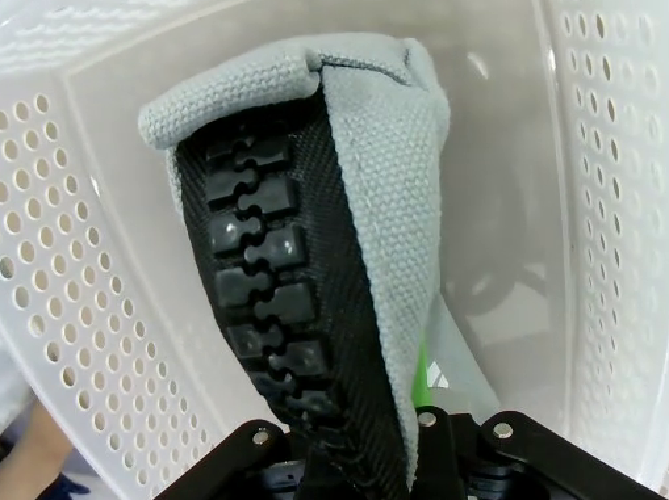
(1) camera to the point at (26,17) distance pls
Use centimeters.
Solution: Around 9.3 centimeters.
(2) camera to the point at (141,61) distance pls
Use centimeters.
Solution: Around 15.8 centimeters.
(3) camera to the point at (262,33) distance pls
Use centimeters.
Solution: Around 15.0 centimeters.
